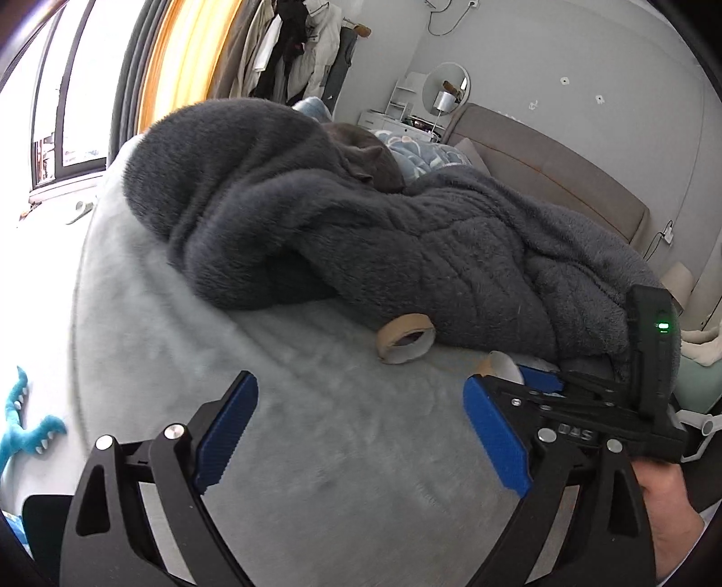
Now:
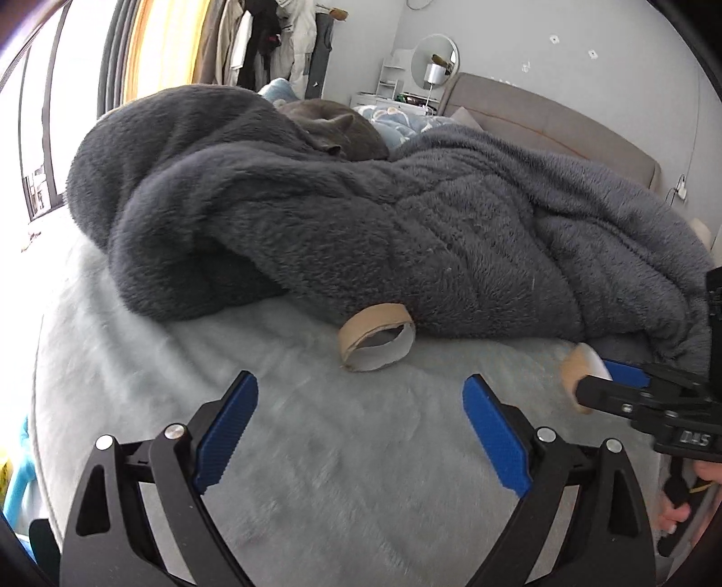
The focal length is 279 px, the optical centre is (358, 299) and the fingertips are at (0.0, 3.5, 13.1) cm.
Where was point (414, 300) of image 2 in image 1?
[434, 313]
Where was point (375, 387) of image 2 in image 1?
[402, 375]
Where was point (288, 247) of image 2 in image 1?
[358, 264]
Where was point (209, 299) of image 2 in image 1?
[272, 295]
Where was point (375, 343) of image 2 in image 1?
[402, 343]
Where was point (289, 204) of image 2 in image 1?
[362, 232]
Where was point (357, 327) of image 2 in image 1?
[395, 329]
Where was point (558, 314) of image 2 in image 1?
[537, 336]
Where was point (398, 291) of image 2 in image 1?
[424, 305]
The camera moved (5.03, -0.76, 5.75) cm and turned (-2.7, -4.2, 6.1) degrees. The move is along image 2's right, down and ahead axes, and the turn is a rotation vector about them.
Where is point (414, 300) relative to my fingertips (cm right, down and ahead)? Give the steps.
In image 1: (434, 313)
Lens distortion: small
Corrected for the turn = (434, 313) rotated by (2.7, 4.2, -6.1) degrees = (457, 291)
Shift in x = 457 - 414 = 43 px
Pixels from centre = 457 - 358 = 99 px
Depth = (focal length * move right - pixels from centre * move ahead) / shift = (279 * 5.03 - 99 * 5.75) / 43 = (1403.37 - 569.25) / 43 = 834.12 / 43 = 19.4 cm
Right of the camera = (x - centre x) * depth / focal length = (414 - 358) * 19.4 / 279 = 3.9 cm
Down from the camera = (y - centre y) * depth / focal length = (300 - 299) * 19.4 / 279 = 0.1 cm
Offset = (right, down, depth) - fingertips = (3.9, 0.1, 19.4) - (0.0, 3.5, 13.1) = (3.9, -3.4, 6.3) cm
Is that point where the fingertips would close? no
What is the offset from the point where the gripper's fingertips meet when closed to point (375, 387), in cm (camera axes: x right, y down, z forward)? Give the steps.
In image 1: (402, 375)
Lens distortion: small
Corrected for the turn = (402, 375) rotated by (2.7, 4.2, -6.1) degrees = (430, 356)
Shift in x = 430 - 375 = 55 px
Pixels from centre = 430 - 358 = 72 px
Depth = (focal length * move right - pixels from centre * move ahead) / shift = (279 * 5.03 - 72 * 5.75) / 55 = (1403.37 - 414) / 55 = 989.37 / 55 = 18.0 cm
Right of the camera ≈ 1.1 cm
Down from the camera ≈ 5.9 cm
Offset = (right, down, depth) - fingertips = (1.1, 5.9, 18.0) - (0.0, 3.5, 13.1) = (1.1, 2.4, 4.9) cm
Is that point where the fingertips would close? no
